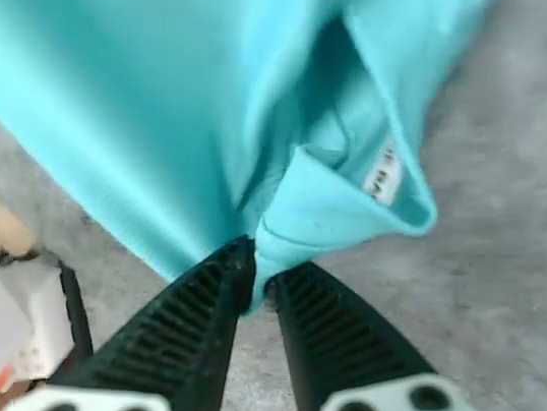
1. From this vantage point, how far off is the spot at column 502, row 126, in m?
The camera is 0.121m from the spot at column 502, row 126.
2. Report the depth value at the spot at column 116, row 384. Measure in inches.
Roughly 3.3in.
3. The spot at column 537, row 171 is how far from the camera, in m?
The spot at column 537, row 171 sits about 0.125m away.
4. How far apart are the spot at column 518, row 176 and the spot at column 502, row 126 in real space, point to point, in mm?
That's roughly 16mm.
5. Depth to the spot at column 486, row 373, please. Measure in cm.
16.8cm or so.
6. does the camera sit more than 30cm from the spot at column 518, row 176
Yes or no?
No.
